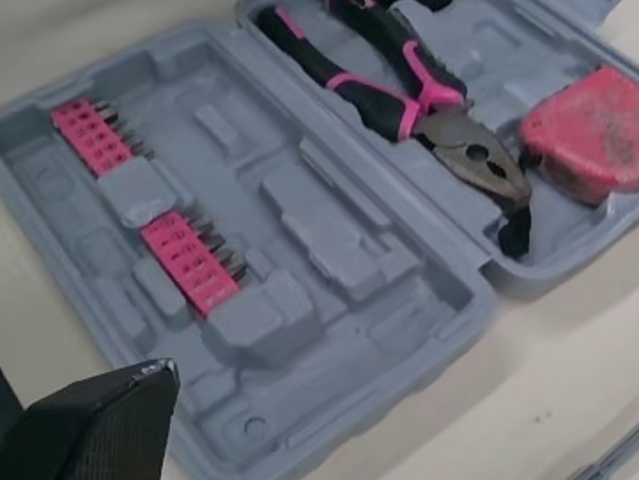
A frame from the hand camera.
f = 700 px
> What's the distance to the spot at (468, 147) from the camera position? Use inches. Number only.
11.2
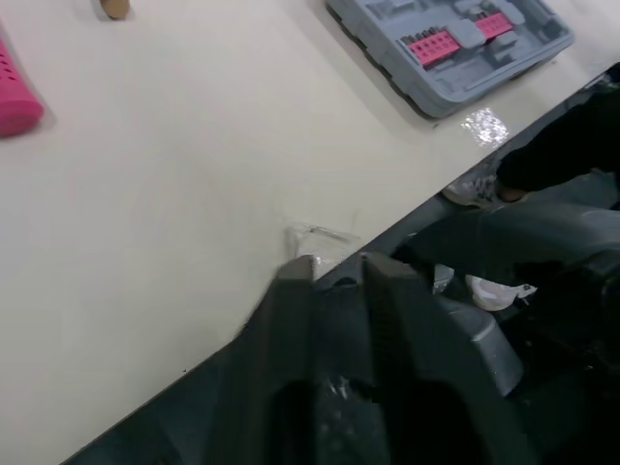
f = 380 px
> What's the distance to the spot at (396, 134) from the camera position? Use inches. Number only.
8.8
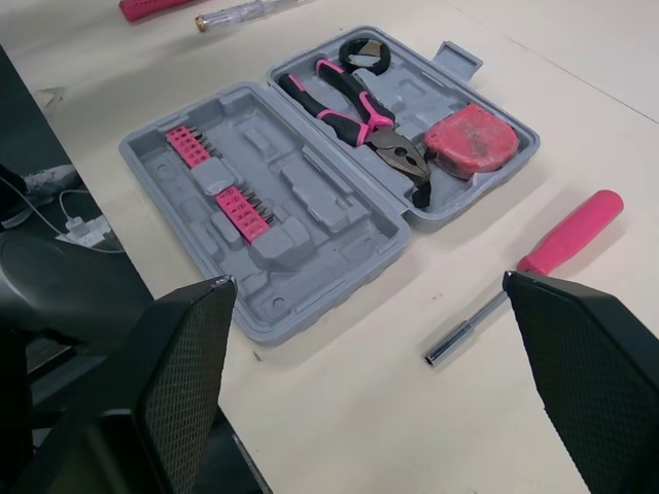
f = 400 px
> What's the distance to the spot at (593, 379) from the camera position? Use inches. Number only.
2.7
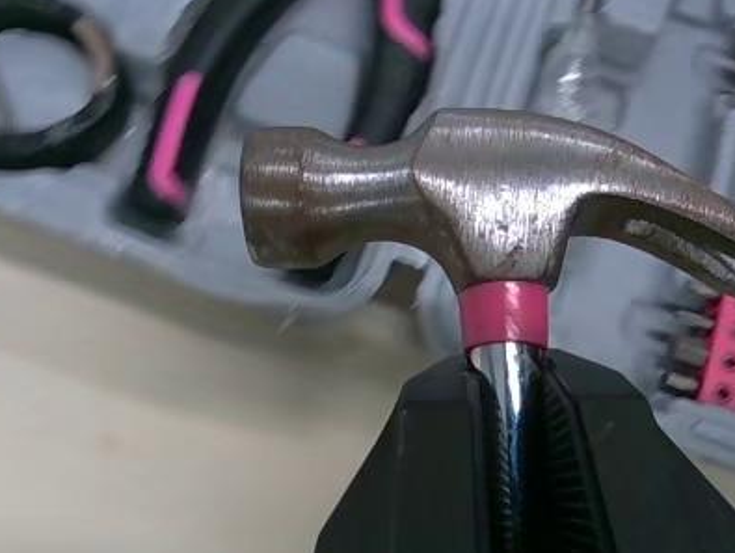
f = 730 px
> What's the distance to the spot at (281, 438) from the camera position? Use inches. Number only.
6.7
